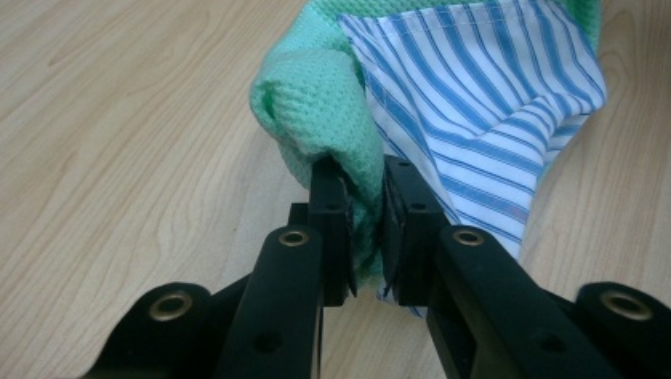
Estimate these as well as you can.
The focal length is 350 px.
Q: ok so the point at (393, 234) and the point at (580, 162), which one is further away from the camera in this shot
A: The point at (580, 162)
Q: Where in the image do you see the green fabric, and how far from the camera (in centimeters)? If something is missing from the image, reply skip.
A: (333, 119), 8.5 centimetres
